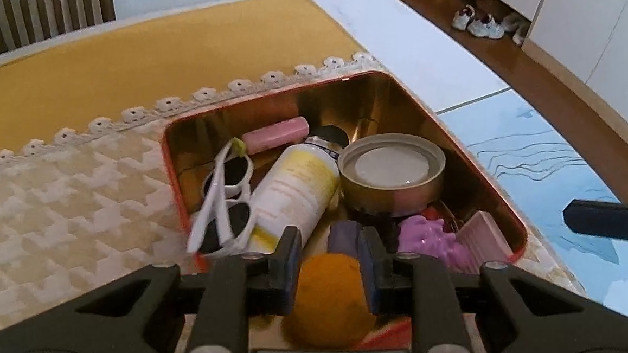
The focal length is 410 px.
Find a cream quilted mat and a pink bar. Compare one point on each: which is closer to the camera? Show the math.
Cream quilted mat: pixel (36, 212), depth: about 26.0 cm
Pink bar: pixel (275, 134), depth: about 30.0 cm
Depths: 26.0 < 30.0
Closer to the camera: cream quilted mat
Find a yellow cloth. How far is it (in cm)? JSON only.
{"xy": [117, 71], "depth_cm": 38.5}
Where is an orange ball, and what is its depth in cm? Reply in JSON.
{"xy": [329, 299], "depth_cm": 19.4}
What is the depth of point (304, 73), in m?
0.409
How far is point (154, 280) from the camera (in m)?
0.085
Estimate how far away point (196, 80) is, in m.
0.388
